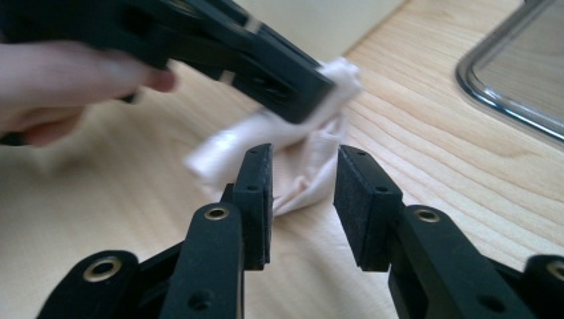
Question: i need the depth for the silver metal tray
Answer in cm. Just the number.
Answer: 18.2

